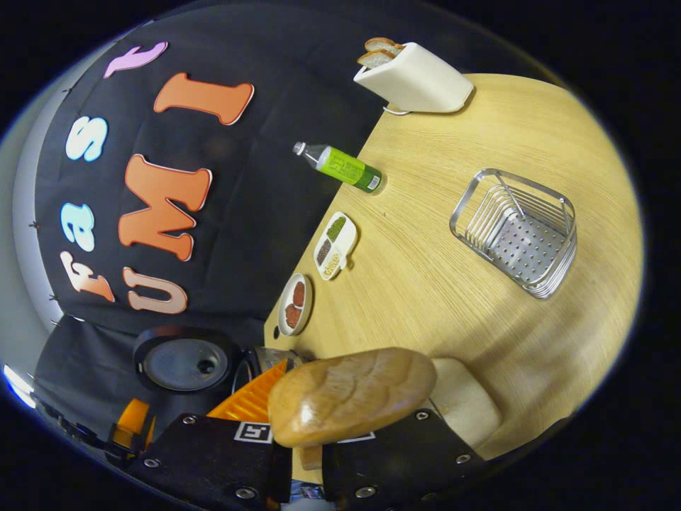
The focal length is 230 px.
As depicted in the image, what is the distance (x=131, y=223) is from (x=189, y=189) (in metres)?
0.264

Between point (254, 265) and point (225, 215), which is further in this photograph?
point (254, 265)

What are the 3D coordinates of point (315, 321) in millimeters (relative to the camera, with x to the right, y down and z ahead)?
(-64, 200, 586)

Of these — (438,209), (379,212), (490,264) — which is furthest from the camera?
(379,212)

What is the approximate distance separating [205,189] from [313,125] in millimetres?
396

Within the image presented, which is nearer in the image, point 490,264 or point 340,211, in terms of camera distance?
point 490,264

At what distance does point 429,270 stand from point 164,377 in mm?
586

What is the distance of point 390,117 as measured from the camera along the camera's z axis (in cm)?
53.9

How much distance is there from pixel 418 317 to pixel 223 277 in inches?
27.86

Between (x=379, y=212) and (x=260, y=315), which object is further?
(x=260, y=315)

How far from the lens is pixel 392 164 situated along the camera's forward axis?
0.487m

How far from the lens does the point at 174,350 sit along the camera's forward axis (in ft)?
1.116

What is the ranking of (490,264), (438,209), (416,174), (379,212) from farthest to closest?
(379,212), (416,174), (438,209), (490,264)

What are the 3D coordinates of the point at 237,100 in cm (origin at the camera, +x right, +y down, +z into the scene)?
(-26.6, -51.4, 45.6)

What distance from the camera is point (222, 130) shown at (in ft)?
1.630

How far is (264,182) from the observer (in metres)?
0.632

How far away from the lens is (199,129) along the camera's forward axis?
0.468m

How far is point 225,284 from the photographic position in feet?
2.554

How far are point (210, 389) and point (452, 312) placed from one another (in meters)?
0.552

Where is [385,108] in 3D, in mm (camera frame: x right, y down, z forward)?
(159, -492, 539)

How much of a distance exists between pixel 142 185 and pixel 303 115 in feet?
1.843

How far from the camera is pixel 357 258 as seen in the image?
0.513 m

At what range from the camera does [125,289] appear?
608 mm
